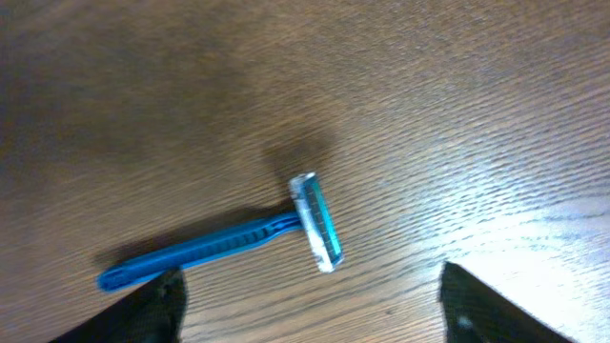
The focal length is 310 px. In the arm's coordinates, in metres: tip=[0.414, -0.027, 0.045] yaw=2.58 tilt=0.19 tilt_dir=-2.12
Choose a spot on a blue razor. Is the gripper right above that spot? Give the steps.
Blue razor: pixel (246, 236)
Spot straight below the gripper: (302, 233)
Gap right in the picture ~ -0.026 m
Gap up in the picture ~ -0.006 m
Picture right, in the arm's axes = (cos(yaw), sin(yaw)) = (cos(2.58), sin(2.58)) = (-0.846, 0.533)
Picture up, in the arm's axes = (-sin(yaw), cos(yaw)) = (-0.533, -0.846)
Move = gap right * picture right + gap up * picture up = -0.026 * (-0.846, 0.533) + (-0.006) * (-0.533, -0.846) = (0.025, -0.009) m
New position = tip + move = (0.414, -0.027) + (0.025, -0.009) = (0.439, -0.036) m
Length of the move = sqrt(0.025**2 + (-0.009)**2) = 0.027 m
Lined up (within 0.02 m)? 0.027 >= 0.02, so no
